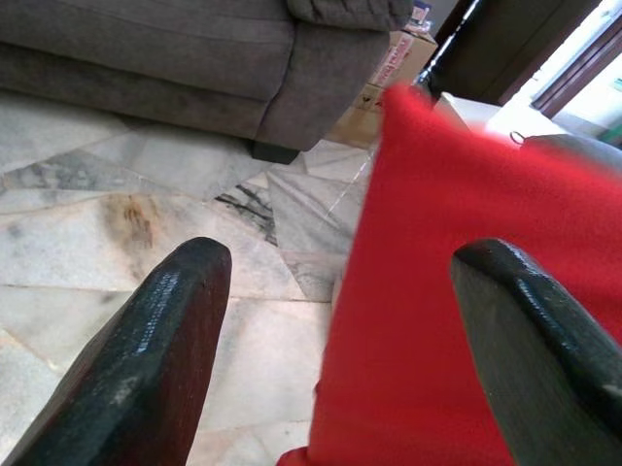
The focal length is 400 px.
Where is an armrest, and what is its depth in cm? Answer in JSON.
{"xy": [379, 15], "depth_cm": 80.3}
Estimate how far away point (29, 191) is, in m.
0.804
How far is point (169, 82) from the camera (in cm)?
86.7
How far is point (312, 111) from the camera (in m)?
0.989
